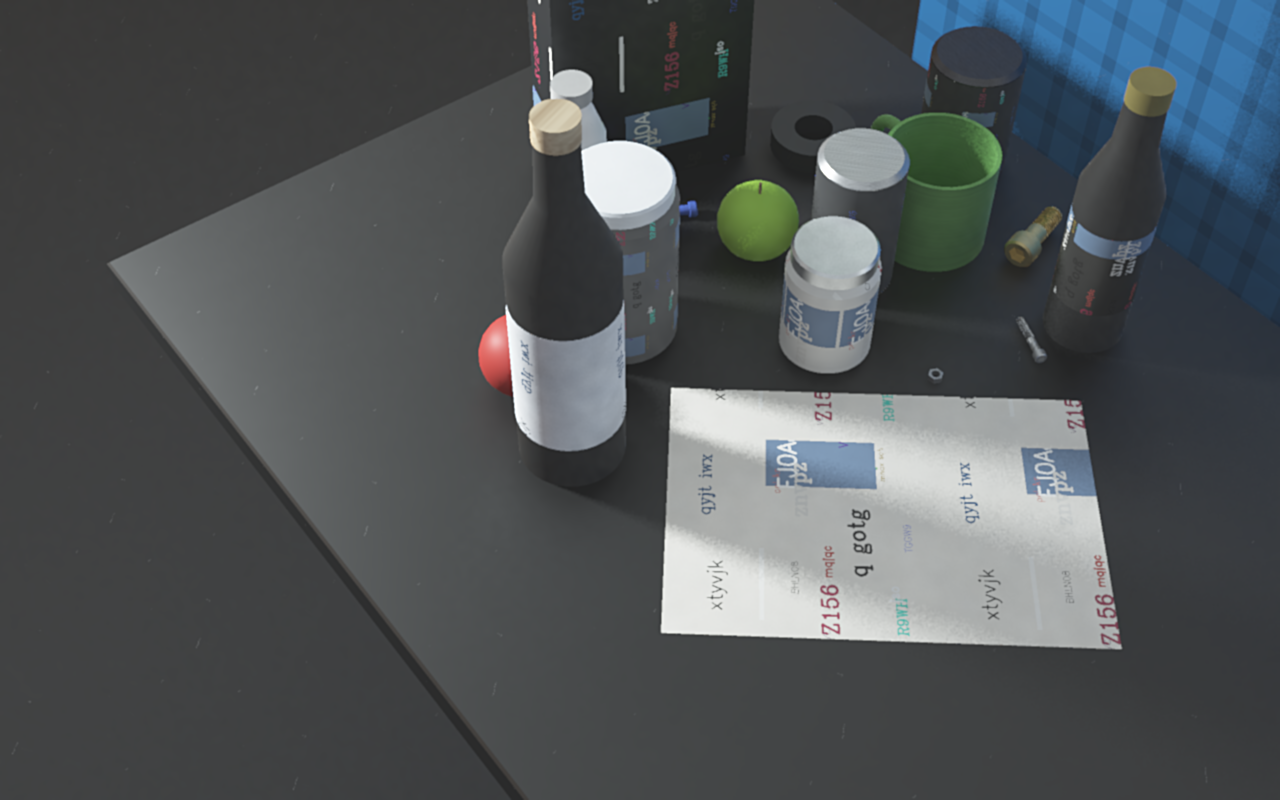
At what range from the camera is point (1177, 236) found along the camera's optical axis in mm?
1651

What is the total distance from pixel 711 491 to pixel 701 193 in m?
0.304

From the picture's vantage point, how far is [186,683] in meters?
2.064

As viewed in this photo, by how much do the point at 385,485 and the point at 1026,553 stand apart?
1.449 feet

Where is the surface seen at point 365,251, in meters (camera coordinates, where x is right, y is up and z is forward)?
(-0.216, 0.117, 1.324)

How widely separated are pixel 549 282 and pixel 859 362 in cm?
30.6

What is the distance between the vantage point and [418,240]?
52.45 inches

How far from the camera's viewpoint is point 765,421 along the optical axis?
47.67 inches

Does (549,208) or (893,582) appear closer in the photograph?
(549,208)

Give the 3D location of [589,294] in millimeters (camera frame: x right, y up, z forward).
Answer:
(-31, 65, 1034)

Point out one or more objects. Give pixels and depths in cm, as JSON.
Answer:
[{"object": "jar", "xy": [830, 294], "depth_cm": 117.4}, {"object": "bottle", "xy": [1112, 222], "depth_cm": 115.4}]

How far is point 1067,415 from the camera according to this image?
3.982 feet

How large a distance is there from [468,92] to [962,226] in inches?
64.94

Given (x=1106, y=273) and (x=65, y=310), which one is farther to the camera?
(x=65, y=310)

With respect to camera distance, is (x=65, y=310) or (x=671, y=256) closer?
(x=671, y=256)

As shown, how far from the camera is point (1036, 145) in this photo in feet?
5.766

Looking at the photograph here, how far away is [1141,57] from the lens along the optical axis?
1577mm

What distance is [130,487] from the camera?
2.260 meters
